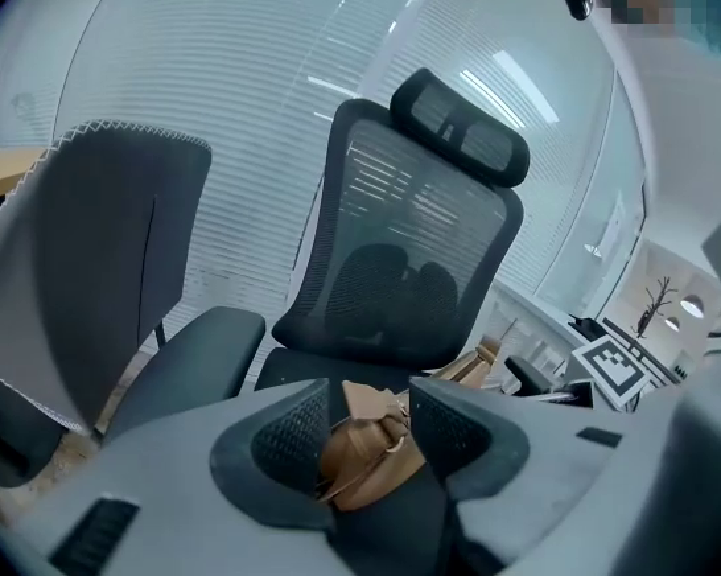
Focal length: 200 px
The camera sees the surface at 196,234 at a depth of 0.457m.
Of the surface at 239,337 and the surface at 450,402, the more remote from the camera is the surface at 239,337.
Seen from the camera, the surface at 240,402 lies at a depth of 0.078m.
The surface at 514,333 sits 0.896m from the camera.
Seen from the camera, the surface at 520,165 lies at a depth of 0.346m.
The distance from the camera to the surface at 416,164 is 0.370m.
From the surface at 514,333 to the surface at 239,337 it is 1.202m.
